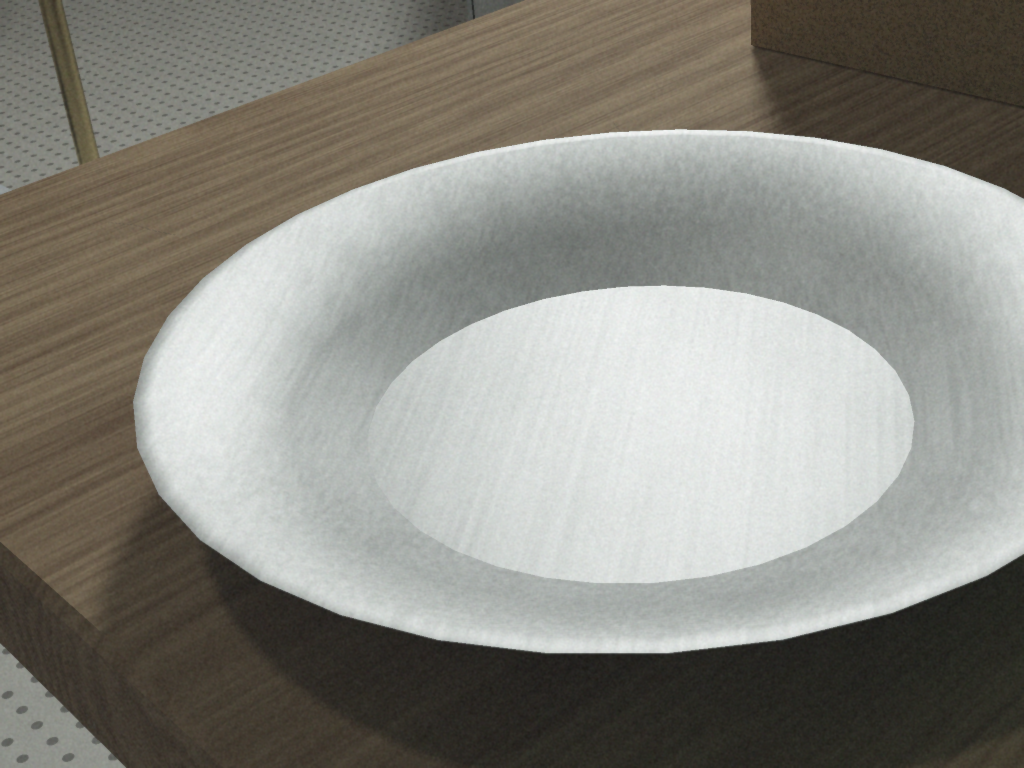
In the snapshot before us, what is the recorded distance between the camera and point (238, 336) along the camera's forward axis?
0.29 meters

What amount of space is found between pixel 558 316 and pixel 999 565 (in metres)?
0.12

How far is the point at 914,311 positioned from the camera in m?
0.29

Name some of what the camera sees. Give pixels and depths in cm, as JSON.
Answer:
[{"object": "plate", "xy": [610, 393], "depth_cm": 28.3}]

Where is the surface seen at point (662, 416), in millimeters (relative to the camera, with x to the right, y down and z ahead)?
(26, 6, 275)

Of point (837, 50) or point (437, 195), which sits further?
point (837, 50)

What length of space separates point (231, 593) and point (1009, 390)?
0.13 meters

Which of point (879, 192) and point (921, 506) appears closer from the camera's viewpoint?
point (921, 506)

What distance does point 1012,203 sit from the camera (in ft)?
0.96

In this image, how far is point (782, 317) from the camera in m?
0.30

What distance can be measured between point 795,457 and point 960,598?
0.128ft

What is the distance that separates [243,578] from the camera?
252 mm

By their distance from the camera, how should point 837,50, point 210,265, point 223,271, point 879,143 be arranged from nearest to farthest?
1. point 223,271
2. point 210,265
3. point 879,143
4. point 837,50

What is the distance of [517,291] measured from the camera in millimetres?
316

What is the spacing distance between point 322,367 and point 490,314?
0.04 meters

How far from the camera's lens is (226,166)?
399mm

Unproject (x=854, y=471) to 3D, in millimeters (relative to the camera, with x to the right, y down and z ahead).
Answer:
(55, 14, 256)

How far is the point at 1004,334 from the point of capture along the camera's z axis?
0.27 m
